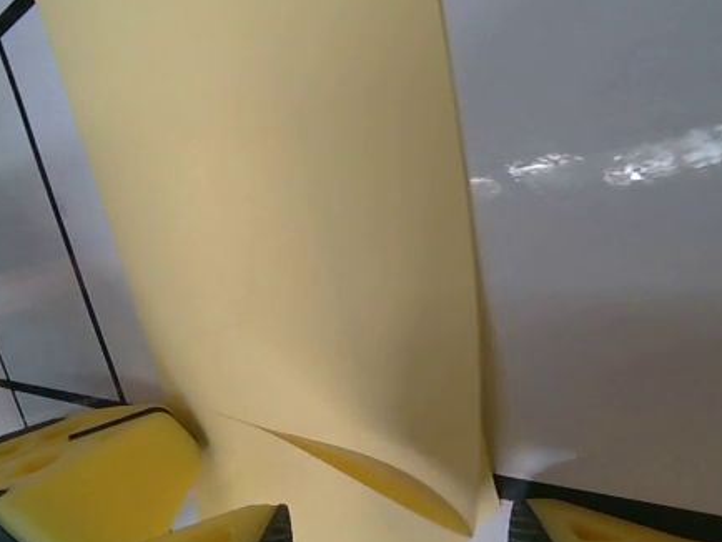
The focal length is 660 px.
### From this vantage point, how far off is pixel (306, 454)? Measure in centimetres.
roughly 12 cm

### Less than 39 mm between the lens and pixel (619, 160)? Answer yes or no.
no

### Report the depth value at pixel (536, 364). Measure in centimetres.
roughly 8 cm

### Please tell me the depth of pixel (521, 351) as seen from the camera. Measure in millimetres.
roughly 83 mm

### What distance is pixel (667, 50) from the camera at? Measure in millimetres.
roughly 61 mm

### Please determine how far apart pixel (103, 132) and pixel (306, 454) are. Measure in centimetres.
roughly 8 cm

